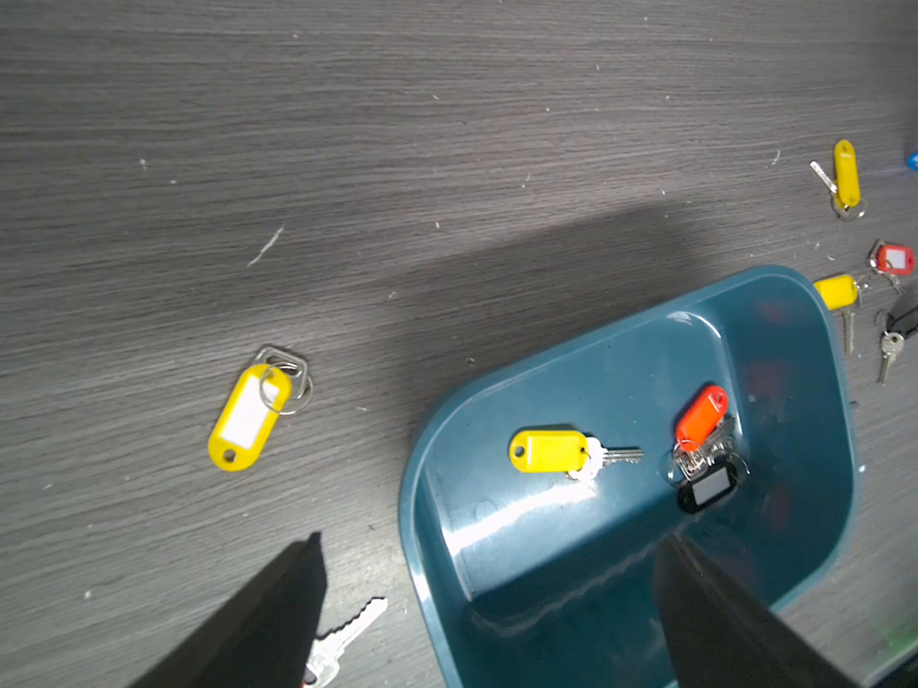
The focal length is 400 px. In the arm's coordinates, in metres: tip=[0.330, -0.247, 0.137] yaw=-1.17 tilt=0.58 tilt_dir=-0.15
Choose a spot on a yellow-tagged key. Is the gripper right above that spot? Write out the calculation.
Yellow-tagged key: at (541, 451)
Going straight down, the gripper lands at: (407, 450)
Offset right in the picture ≈ 0.073 m
Offset up in the picture ≈ -0.004 m
Picture right, in the arm's axes = (cos(yaw), sin(yaw)) = (cos(-1.17), sin(-1.17)) = (0.390, -0.921)
Picture up, in the arm's axes = (-sin(yaw), cos(yaw)) = (0.921, 0.390)
Move = offset right × picture right + offset up × picture up = 0.073 × (0.390, -0.921) + (-0.004) × (0.921, 0.390) = (0.025, -0.069) m
Target = tip + move = (0.330, -0.247) + (0.025, -0.069) = (0.355, -0.316) m
Distance to move = √(0.025² + (-0.069)²) = 0.073 m
Lined up (within 0.02 m)? 0.073 ≥ 0.02, so no
